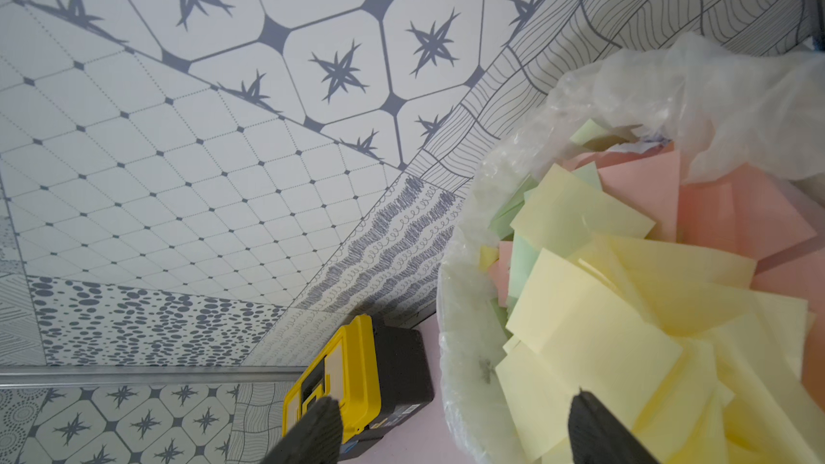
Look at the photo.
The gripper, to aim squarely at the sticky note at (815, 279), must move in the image up.
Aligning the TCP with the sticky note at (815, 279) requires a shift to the right.
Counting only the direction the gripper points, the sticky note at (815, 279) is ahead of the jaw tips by 4.4 centimeters.
